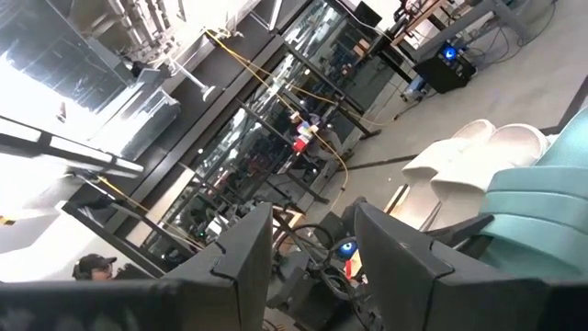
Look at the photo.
Q: can u tell if the white slide at <517, 143> is left or right of gripper
A: left
B: right
A: B
Q: Left or right: which way must the jaws travel to line up with the teal slide at <536, 202>?
A: right
B: left
A: A
Q: How far ahead of your fingertips is the white slide at <517, 143>, counting only the way the gripper faces?
A: 47.7 cm
B: 25.3 cm
C: 89.9 cm
D: 13.5 cm
A: B
Q: How far must the end effector move forward until its tips are level with the teal slide at <536, 202>?
A: 23.2 cm
B: 12.1 cm
C: 85.6 cm
D: 44.6 cm
A: B
